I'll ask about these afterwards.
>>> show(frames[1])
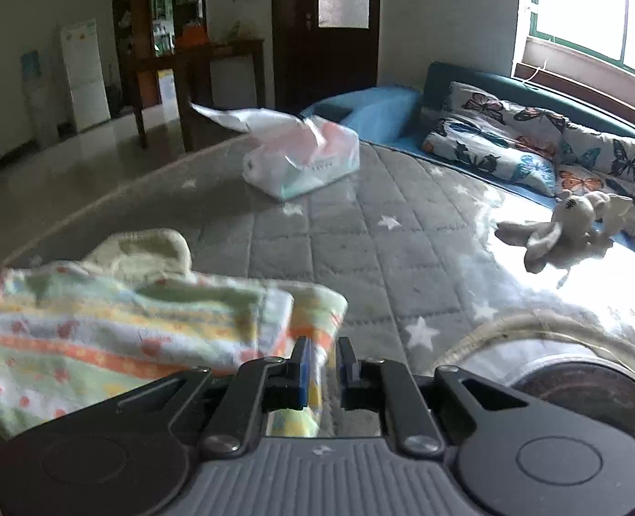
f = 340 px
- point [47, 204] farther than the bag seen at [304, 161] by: 1.555 m
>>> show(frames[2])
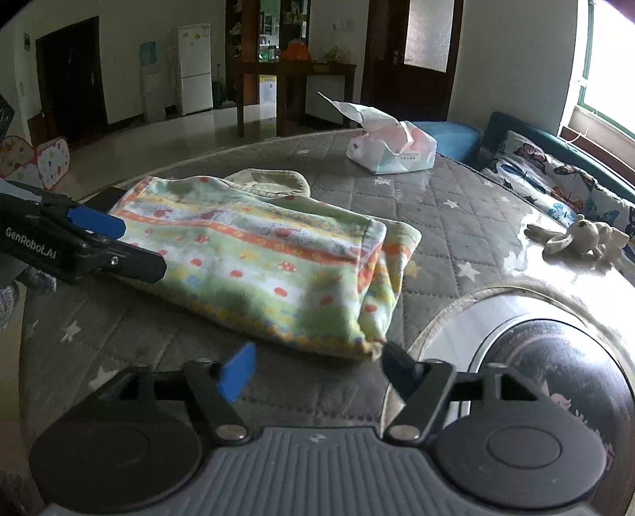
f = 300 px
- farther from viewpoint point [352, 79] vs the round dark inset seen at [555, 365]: point [352, 79]
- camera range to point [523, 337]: 0.206 m
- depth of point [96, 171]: 2.278 m
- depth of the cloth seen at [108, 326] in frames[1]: 0.199 m
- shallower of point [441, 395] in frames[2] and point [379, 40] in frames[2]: point [441, 395] in frames[2]
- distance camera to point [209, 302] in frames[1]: 0.226 m
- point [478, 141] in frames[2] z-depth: 1.380 m
